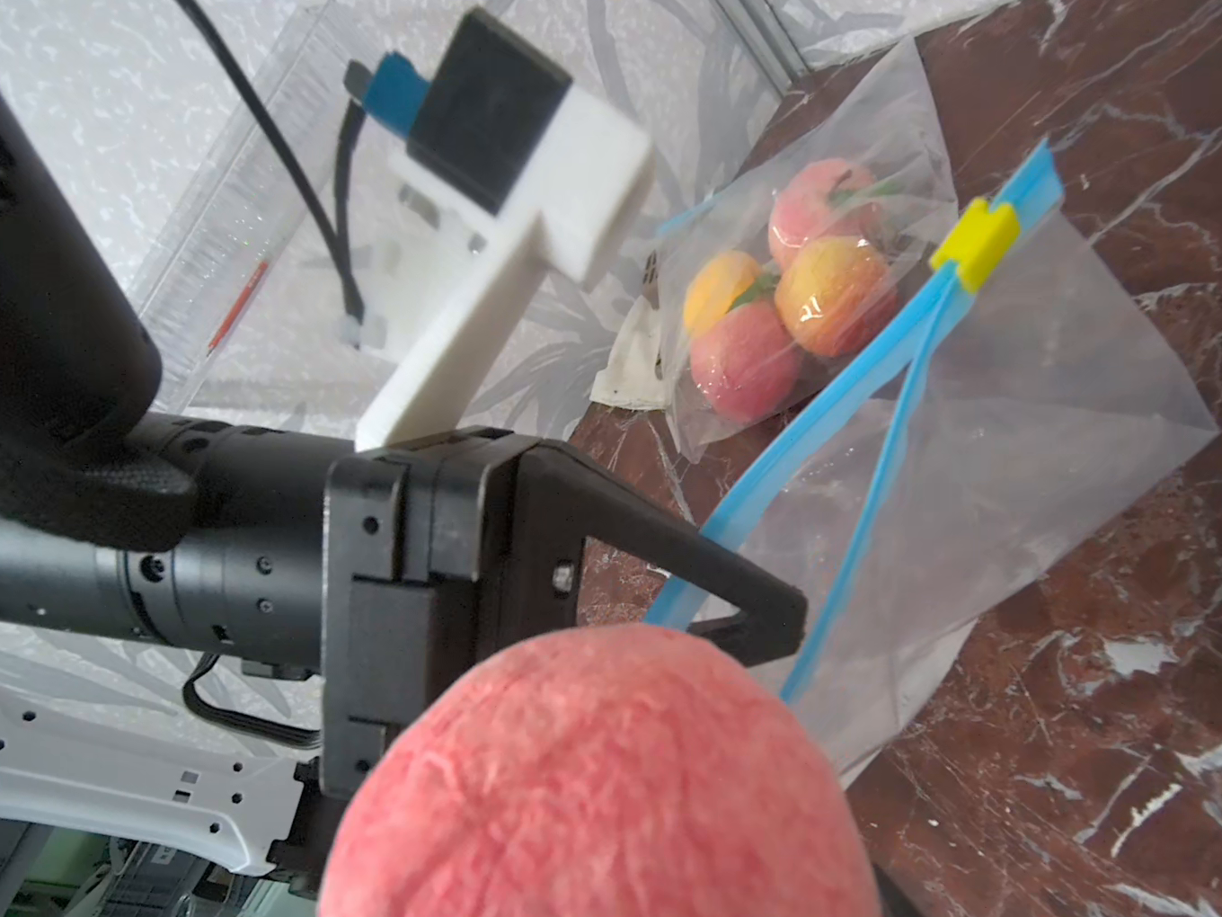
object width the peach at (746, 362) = 7 centimetres
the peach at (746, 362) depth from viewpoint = 40 centimetres
